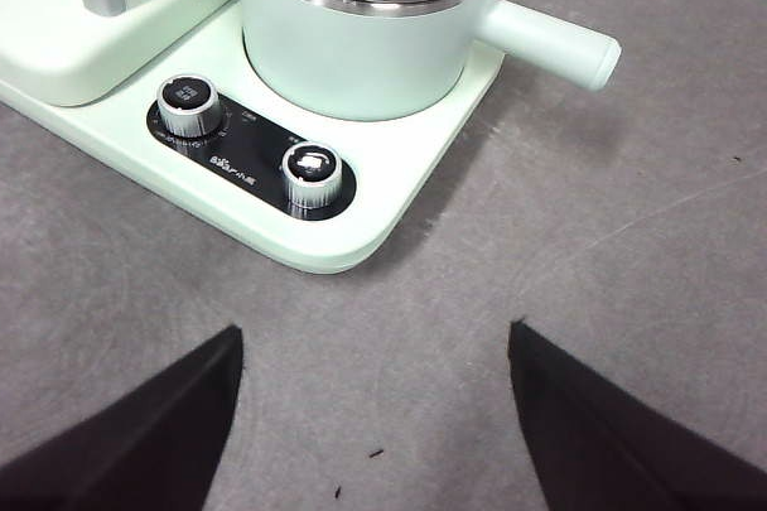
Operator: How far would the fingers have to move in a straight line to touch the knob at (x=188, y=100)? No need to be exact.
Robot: ~0.25 metres.
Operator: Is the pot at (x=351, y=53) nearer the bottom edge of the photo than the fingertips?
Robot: No.
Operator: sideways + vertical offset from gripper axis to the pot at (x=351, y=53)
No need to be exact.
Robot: 0.01 metres left, then 0.04 metres up.
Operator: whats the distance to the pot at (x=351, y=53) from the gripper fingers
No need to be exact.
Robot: ~0.22 metres.
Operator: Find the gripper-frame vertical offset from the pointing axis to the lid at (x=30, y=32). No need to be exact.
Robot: 0.05 metres up.
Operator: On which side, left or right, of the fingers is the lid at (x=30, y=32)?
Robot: Left.
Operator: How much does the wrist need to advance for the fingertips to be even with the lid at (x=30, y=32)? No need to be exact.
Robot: ~0.23 metres.
